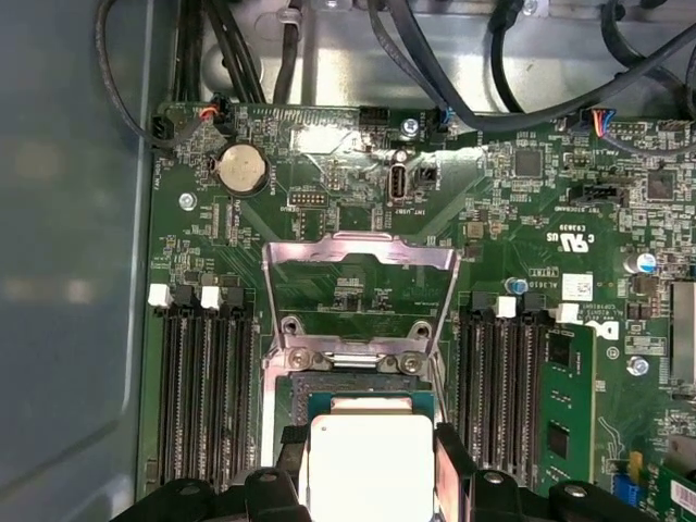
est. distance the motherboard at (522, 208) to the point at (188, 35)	17.4cm
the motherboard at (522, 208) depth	18.5cm
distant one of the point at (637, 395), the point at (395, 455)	The point at (637, 395)
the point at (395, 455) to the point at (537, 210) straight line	11.7cm
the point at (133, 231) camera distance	17.7cm
